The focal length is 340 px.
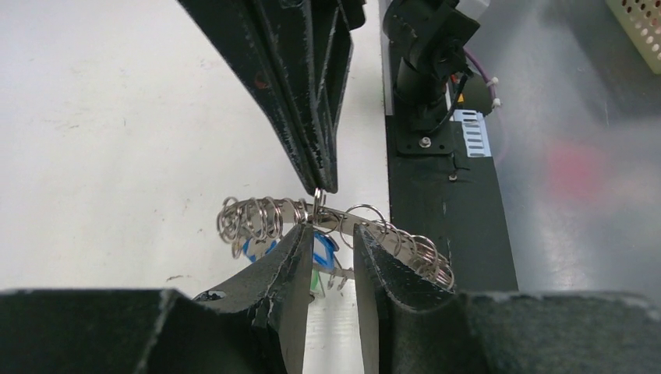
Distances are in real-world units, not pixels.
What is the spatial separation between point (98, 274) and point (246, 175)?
0.193m

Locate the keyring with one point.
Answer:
(266,219)

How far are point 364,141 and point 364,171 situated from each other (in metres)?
0.042

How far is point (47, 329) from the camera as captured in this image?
32mm

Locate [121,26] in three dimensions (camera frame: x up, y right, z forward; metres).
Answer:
(0.258, -0.336, 0.526)

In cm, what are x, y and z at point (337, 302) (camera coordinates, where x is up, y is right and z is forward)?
(-11.6, 0.3, 35.0)

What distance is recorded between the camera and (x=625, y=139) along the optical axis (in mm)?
430

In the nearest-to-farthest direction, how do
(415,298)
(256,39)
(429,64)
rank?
(415,298), (256,39), (429,64)

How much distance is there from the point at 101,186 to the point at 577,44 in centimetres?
68.4

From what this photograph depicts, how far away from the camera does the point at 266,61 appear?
12.5 centimetres

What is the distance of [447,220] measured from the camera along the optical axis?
0.385 m

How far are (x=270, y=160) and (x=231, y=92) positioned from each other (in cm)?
12.4

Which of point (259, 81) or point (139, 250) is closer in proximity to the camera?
point (259, 81)

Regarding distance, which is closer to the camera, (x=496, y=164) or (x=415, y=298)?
(x=415, y=298)

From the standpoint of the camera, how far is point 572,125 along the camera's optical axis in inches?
17.28

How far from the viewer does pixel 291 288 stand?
8.4 cm

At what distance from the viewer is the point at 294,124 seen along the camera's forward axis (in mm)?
137

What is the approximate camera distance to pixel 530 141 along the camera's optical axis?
429mm

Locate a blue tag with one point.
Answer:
(323, 251)
